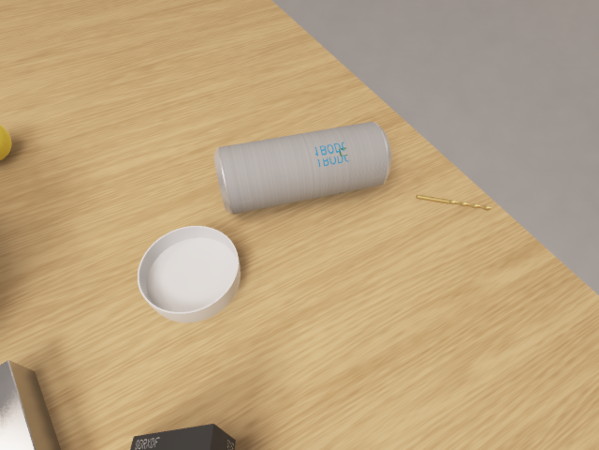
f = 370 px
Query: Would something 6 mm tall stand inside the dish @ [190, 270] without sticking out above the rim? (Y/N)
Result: Y.
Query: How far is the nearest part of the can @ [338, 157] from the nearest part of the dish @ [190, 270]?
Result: 18 mm.
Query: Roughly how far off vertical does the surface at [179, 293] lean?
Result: 90 deg.
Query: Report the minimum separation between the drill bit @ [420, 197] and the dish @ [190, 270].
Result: 158 mm.
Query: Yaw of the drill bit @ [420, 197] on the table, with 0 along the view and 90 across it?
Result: 78 deg.
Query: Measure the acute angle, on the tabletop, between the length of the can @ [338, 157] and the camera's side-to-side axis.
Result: 14 deg.
